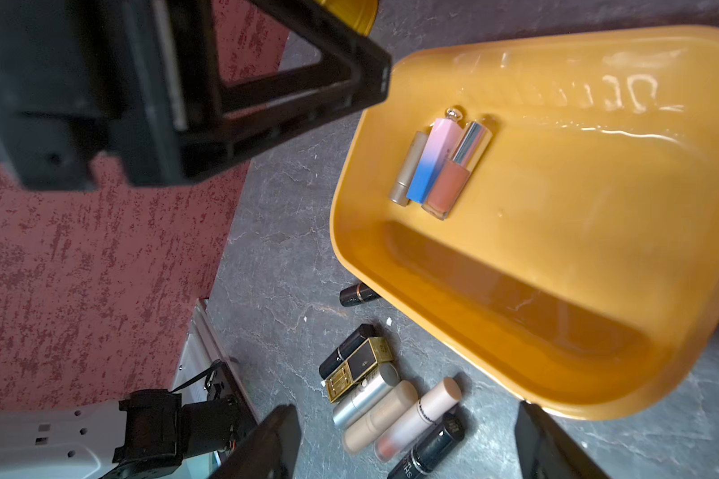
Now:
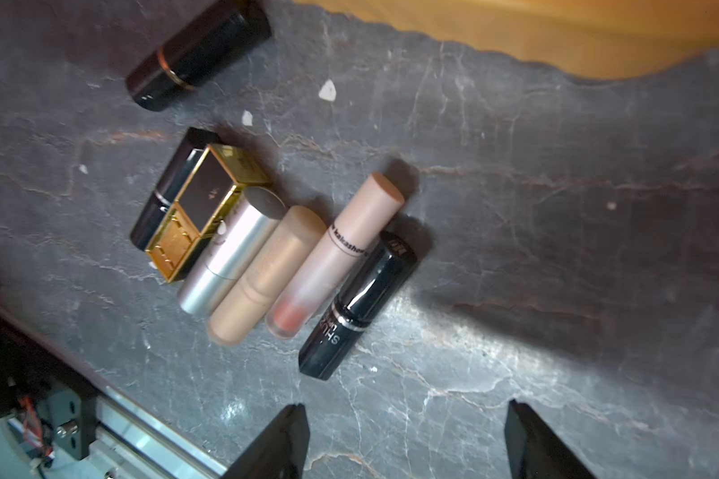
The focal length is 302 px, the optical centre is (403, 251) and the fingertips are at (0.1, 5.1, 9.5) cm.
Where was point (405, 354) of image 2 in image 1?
out of view
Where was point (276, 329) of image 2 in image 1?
[378, 453]
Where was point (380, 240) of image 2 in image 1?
[443, 419]
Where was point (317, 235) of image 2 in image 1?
[411, 402]
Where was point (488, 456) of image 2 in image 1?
out of view
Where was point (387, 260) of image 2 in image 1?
[444, 435]
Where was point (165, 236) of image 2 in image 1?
[336, 376]
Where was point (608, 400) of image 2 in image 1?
out of view
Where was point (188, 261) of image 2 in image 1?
[344, 394]
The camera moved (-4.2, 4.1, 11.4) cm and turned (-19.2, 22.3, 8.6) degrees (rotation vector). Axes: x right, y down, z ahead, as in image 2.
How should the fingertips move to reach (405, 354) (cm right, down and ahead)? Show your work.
In image 1: out of view, so can't triangulate
Depth ≈ 15.1 cm
Right of the camera ≈ 0.1 cm
Down from the camera ≈ 4.8 cm
From the fingertips = (right, down, depth) - fingertips = (0.1, 4.8, 15.1) - (0.1, 5.1, 9.5) = (0.0, -0.3, 5.6) cm
Would closing now pinch that exact spot? no
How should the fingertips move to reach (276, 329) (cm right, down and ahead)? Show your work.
In image 1: (378, 453)
Lens distortion: small, but non-square pixels can throw off triangulation
Depth ≈ 15.4 cm
Right of the camera ≈ -6.5 cm
Down from the camera ≈ 3.7 cm
From the fingertips = (right, down, depth) - fingertips = (-6.5, 3.7, 15.4) - (0.1, 5.1, 9.5) = (-6.6, -1.4, 5.9) cm
Would closing now pinch that exact spot? no
